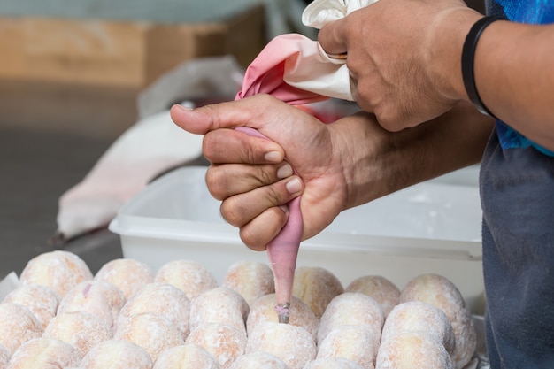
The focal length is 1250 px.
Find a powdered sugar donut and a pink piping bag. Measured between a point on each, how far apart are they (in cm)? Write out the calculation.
Powdered sugar donut: at (419, 323), depth ≈ 90.0 cm
Pink piping bag: at (275, 85), depth ≈ 95.3 cm
Offset in the image plane ≈ 20.4 cm
Depth offset = 95.3 - 90.0 = 5.3 cm
Distance = √(offset in the image plane² + depth offset²) = √(20.4² + 5.3²) = 21.1 cm
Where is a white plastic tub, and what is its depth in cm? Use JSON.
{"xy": [335, 249], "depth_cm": 103.2}
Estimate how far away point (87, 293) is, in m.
0.94
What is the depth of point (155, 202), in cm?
114.8
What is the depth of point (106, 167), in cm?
141.3
